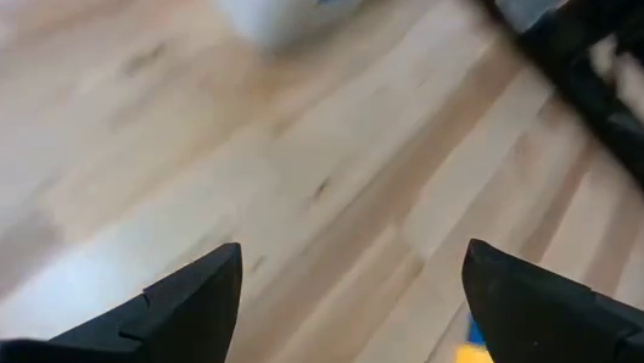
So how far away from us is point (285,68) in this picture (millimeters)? The camera is 327 millimeters from point (285,68).
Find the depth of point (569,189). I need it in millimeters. 419 millimeters.
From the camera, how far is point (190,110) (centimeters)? 28.1 centimeters from the camera.
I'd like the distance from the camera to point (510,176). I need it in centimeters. The depth is 39.1 centimeters.
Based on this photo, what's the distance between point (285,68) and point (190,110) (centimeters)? The distance is about 8.9 centimeters.
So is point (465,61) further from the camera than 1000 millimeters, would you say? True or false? False.
